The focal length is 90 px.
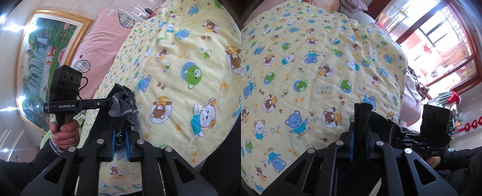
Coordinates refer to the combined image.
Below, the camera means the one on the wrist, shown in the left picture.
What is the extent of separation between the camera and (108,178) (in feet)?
0.389

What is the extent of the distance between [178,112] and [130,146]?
0.055 m

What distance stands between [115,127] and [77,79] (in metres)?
0.171

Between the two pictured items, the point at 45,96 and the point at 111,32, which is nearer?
the point at 111,32

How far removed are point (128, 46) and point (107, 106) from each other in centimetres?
46.2

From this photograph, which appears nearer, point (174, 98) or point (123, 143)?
point (174, 98)

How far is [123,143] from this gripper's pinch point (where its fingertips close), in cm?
2.7

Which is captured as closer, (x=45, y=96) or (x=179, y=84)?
(x=179, y=84)

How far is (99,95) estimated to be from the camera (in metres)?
0.635

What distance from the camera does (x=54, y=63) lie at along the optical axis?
0.821 metres

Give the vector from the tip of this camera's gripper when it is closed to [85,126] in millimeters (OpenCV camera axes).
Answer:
(-274, 180, 550)

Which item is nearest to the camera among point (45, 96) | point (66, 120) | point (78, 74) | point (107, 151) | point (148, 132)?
point (107, 151)

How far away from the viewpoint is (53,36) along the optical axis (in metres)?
0.668

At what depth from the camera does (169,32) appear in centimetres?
12.2

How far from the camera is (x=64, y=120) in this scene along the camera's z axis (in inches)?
7.31

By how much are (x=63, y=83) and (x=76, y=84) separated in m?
0.037

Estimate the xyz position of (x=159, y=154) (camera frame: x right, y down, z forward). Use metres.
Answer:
(0.034, 0.048, 0.064)

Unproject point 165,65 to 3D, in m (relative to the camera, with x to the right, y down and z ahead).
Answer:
(0.062, -0.046, 0.108)

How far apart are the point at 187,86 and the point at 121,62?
17.40 inches

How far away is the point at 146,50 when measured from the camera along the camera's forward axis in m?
0.219

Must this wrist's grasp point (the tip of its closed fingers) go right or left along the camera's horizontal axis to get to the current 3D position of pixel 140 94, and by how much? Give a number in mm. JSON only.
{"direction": "right", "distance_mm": 31}

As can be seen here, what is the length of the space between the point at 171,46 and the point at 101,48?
64.4 centimetres

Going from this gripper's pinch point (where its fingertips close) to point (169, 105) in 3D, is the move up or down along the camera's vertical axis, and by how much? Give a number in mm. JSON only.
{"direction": "up", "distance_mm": 31}

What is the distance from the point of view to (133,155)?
6.7cm

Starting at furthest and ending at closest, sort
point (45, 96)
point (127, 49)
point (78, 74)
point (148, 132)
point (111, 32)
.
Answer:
1. point (45, 96)
2. point (111, 32)
3. point (127, 49)
4. point (78, 74)
5. point (148, 132)

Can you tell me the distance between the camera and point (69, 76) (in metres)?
0.193

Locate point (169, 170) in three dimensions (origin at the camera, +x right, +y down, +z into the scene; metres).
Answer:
(0.035, 0.051, 0.044)
